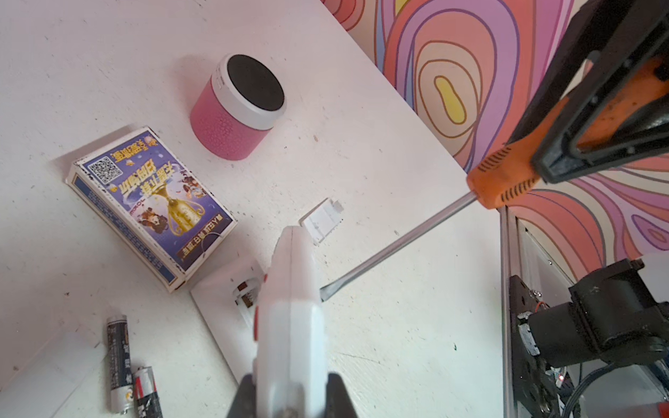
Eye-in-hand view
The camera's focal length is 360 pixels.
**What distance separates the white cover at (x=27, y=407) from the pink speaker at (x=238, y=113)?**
~196 mm

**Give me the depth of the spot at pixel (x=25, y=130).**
~187 mm

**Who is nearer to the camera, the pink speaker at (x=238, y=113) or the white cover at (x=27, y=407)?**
the white cover

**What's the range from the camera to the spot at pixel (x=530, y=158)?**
~175 mm

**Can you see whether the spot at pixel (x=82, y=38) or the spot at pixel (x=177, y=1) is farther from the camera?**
the spot at pixel (x=177, y=1)

